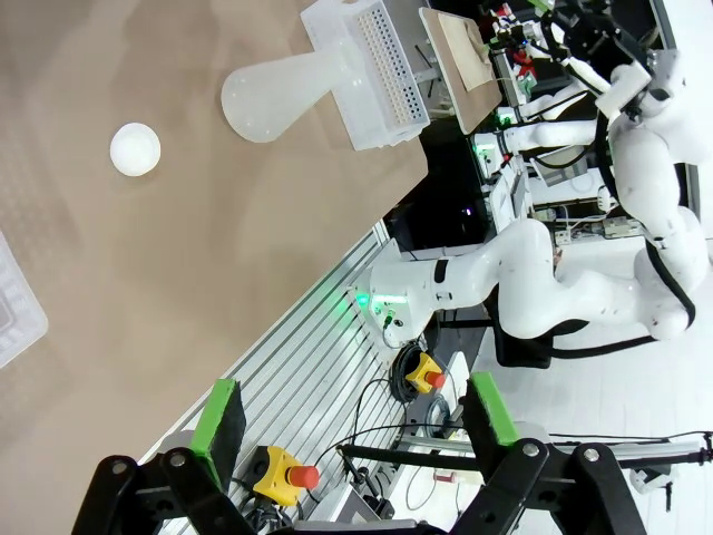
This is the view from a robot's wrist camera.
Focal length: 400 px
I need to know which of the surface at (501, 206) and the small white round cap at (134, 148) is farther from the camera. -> the surface at (501, 206)
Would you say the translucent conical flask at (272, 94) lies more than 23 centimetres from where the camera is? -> yes
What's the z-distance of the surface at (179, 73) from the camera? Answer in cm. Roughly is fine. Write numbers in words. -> thirty-nine centimetres
